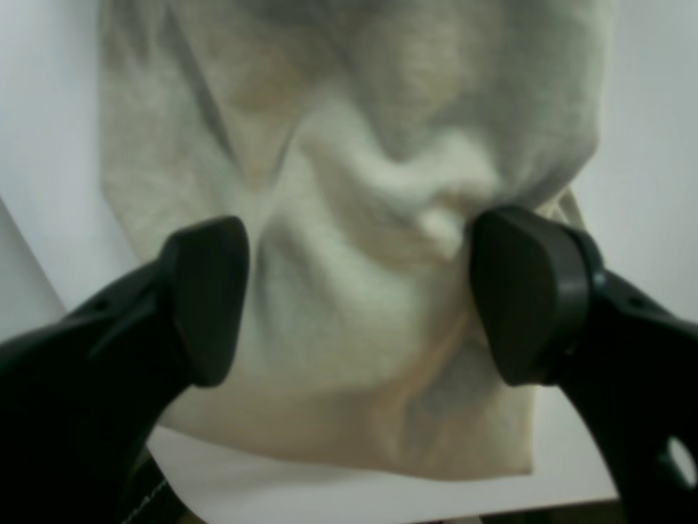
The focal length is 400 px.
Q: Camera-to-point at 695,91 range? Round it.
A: Roughly 10 cm.
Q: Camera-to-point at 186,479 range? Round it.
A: Roughly 21 cm.
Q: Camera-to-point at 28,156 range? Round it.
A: Roughly 19 cm.
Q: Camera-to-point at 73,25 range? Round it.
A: Roughly 17 cm.
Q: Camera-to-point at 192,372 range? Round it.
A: Roughly 8 cm.
